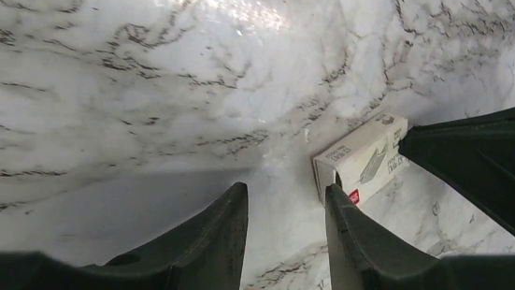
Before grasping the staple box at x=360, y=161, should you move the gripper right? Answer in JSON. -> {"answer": true}
